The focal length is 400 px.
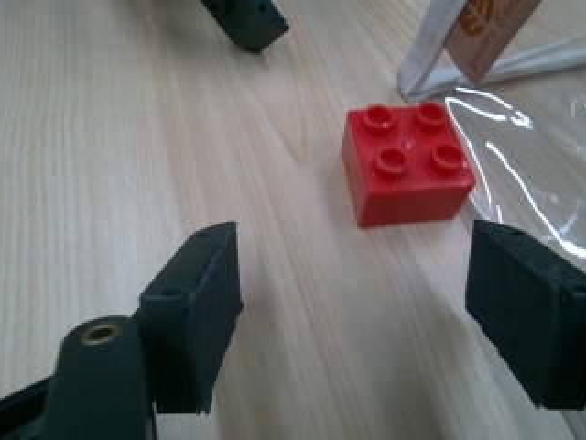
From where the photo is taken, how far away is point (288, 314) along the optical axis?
0.354 ft

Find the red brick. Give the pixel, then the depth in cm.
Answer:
(407, 165), 10.5 cm

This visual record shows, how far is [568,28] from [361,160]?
143 millimetres

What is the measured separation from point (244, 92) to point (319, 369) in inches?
4.03

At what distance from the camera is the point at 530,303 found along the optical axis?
6.8 centimetres

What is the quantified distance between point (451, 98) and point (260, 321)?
10.9cm

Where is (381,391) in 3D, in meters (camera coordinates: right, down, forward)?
(0.022, 0.042, 0.097)

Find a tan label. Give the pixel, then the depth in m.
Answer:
(489, 28), 0.106 m

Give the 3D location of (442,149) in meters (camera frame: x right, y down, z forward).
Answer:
(0.042, -0.020, 0.110)

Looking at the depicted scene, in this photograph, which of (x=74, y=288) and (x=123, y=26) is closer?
(x=74, y=288)

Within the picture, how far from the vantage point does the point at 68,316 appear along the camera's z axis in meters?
0.108

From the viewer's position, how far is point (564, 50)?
0.539 feet

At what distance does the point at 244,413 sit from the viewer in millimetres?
96

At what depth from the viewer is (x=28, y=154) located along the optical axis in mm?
136

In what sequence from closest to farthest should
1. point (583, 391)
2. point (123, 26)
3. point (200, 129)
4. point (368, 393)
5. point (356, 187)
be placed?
1. point (583, 391)
2. point (368, 393)
3. point (356, 187)
4. point (200, 129)
5. point (123, 26)

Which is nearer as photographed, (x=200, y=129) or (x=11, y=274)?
(x=11, y=274)

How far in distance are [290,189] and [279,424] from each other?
0.221ft

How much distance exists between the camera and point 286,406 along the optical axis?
0.096m

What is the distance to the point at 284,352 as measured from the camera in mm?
103
